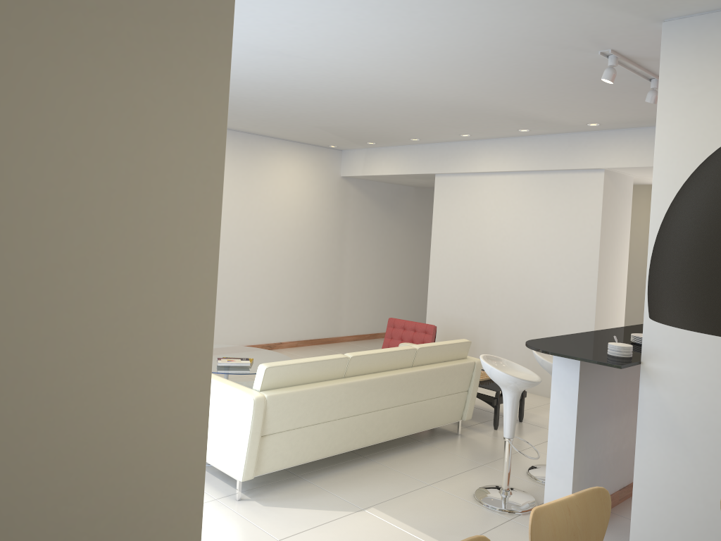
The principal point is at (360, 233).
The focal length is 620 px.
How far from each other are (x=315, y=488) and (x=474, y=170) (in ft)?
16.7

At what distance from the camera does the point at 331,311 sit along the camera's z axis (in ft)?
33.7

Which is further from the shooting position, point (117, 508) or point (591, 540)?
point (591, 540)

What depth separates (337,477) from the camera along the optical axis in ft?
15.4

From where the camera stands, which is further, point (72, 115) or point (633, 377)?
point (633, 377)

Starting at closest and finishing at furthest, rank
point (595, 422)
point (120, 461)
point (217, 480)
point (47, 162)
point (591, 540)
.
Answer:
point (47, 162) → point (120, 461) → point (591, 540) → point (595, 422) → point (217, 480)

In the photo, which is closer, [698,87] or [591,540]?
[591,540]

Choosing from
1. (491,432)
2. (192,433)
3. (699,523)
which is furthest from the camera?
(491,432)

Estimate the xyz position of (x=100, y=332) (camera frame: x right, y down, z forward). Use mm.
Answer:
(-757, 289, 1814)

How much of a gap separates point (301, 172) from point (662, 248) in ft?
28.2

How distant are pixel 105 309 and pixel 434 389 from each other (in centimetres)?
403

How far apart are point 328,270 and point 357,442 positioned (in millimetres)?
5424

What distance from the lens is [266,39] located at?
14.7 ft

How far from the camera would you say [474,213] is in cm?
844

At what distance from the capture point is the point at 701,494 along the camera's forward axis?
11.0 ft

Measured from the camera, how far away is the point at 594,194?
725 cm

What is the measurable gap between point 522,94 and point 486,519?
3559 millimetres

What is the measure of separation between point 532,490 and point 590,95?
3.35 metres

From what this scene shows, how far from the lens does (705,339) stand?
3.38 metres

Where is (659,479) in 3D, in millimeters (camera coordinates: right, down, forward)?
(1687, 1386, 3518)

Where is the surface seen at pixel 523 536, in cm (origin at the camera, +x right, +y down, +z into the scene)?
(103, 191, 394)

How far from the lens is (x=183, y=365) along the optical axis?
201 centimetres

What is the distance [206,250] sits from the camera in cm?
204
